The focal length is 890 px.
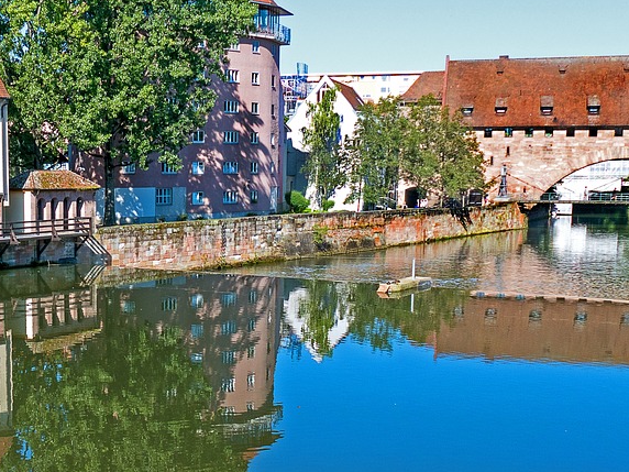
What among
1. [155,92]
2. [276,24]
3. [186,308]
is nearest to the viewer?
[186,308]

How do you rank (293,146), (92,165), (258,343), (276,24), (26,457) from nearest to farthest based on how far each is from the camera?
(26,457) → (258,343) → (92,165) → (276,24) → (293,146)

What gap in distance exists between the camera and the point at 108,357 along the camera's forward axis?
22.6 metres

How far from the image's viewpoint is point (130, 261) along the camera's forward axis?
37.1 m

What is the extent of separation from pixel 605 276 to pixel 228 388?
80.9 ft

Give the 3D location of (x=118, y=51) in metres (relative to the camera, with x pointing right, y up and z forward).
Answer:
(-7.83, 7.40, 34.95)

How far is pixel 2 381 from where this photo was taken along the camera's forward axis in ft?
65.7

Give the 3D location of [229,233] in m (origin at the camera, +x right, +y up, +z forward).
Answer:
(-3.95, 0.10, 41.07)

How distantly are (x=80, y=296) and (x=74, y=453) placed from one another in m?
15.9

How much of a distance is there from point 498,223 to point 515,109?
32.9ft

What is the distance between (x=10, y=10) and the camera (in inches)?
1336

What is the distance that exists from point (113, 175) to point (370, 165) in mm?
18609

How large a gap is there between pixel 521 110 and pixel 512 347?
1800 inches

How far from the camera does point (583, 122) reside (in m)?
67.3

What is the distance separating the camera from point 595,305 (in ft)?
108

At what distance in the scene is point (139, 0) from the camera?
35.8m

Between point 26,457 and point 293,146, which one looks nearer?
point 26,457

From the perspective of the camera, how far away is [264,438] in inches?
663

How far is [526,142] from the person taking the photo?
68389 millimetres

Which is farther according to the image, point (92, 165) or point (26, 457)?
point (92, 165)

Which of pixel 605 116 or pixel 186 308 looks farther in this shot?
pixel 605 116

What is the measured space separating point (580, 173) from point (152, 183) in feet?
162

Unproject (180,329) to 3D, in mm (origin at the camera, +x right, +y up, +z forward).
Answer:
(-4035, -2824, 26728)
